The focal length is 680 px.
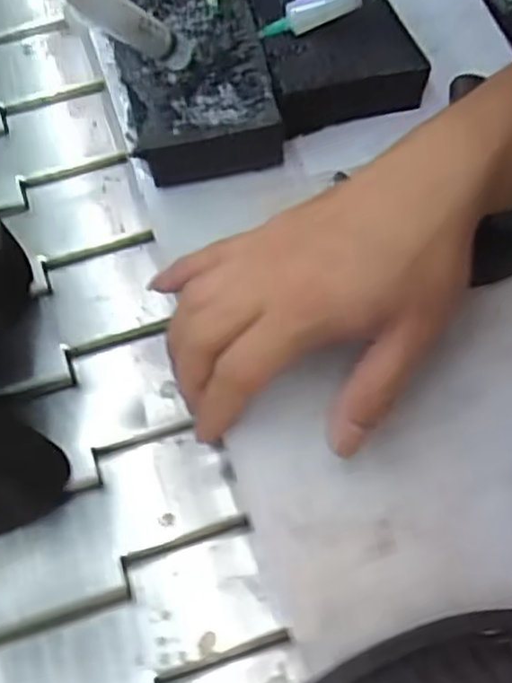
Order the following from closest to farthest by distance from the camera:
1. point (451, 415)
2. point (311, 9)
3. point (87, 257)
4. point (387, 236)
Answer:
point (387, 236)
point (451, 415)
point (311, 9)
point (87, 257)

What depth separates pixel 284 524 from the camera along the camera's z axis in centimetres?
32.0

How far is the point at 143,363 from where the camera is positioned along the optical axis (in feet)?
1.333

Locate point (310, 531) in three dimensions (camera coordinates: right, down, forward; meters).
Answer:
(0.026, 0.090, 0.317)

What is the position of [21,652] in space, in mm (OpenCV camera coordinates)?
(-121, 160, 347)

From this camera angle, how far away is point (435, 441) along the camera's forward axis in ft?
1.092

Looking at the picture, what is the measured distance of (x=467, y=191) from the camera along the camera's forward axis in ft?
0.963

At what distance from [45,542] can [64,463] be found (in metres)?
0.044

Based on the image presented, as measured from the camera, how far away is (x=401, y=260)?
0.284m

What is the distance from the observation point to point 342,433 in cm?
30.6

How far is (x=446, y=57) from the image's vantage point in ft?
1.495

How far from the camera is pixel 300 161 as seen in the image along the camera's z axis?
1.305ft

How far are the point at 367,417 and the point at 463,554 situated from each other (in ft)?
0.263

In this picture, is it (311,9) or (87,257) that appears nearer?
(311,9)

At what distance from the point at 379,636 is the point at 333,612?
23 mm

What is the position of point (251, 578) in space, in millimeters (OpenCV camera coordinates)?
(-3, 126, 357)

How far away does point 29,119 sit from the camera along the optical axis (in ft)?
1.566

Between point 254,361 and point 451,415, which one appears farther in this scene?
point 451,415

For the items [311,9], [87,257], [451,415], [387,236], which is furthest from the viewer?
[87,257]

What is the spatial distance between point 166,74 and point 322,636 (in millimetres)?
300

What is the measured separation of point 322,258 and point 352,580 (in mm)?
147

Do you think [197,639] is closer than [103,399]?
Yes

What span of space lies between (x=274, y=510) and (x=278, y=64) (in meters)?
0.241
